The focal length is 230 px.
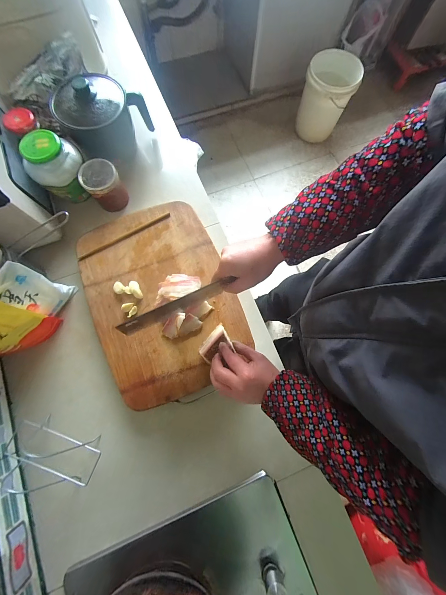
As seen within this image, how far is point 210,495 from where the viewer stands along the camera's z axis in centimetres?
45.6

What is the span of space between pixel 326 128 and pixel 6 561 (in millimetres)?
2261

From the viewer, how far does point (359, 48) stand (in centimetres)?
173.4

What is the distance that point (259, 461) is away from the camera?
47.3 centimetres

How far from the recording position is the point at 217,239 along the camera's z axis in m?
0.59

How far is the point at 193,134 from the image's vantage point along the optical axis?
153.2 centimetres

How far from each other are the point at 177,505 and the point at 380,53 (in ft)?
9.41

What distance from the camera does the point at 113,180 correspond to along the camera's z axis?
0.52 metres

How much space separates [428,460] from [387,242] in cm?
18.8

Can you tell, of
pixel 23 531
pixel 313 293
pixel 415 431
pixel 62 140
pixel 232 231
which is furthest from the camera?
pixel 232 231

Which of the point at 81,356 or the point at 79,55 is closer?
the point at 81,356

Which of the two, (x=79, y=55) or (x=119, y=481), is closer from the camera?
(x=119, y=481)

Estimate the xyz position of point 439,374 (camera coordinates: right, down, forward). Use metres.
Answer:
(0.170, 0.060, 0.182)

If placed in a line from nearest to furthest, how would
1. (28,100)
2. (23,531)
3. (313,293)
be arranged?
(313,293)
(23,531)
(28,100)

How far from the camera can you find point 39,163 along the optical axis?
0.49 metres

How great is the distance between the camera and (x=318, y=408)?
352mm

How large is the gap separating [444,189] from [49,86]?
2.806ft

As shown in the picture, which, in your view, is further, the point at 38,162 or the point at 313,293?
the point at 38,162

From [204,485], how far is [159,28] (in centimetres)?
218.2

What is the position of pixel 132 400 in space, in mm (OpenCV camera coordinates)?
(-180, 205, 461)

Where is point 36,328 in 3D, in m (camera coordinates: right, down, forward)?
(-0.386, 0.064, 0.480)

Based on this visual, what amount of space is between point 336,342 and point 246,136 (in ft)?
5.49

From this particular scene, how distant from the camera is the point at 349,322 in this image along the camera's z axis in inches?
11.18
